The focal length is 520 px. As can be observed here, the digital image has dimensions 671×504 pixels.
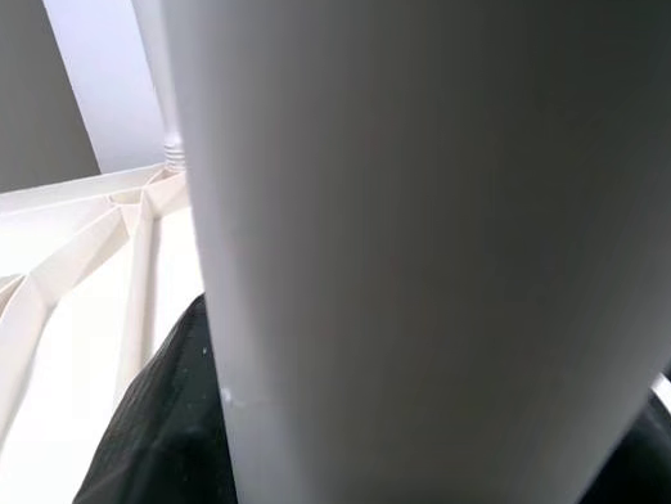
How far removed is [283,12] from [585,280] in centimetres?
3.9

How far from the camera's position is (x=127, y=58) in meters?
0.425

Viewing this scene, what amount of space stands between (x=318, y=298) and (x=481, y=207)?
0.063 feet

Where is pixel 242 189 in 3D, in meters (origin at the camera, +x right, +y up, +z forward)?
(-0.010, 0.007, 0.055)

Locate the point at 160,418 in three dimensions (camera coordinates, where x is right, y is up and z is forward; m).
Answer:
(-0.021, -0.020, 0.061)

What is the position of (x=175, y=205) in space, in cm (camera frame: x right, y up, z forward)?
(-14.7, 4.3, 46.7)

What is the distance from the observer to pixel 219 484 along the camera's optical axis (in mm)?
63

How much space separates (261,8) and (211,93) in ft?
0.037

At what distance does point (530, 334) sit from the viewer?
56 millimetres

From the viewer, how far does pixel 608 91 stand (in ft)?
0.145

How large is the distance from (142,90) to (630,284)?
0.452 metres

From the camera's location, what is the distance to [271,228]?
2.13 inches

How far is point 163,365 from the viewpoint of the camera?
0.068 meters

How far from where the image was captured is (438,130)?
1.80 inches

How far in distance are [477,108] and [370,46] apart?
0.011 metres

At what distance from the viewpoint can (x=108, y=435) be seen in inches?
2.43

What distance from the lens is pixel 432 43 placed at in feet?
0.140
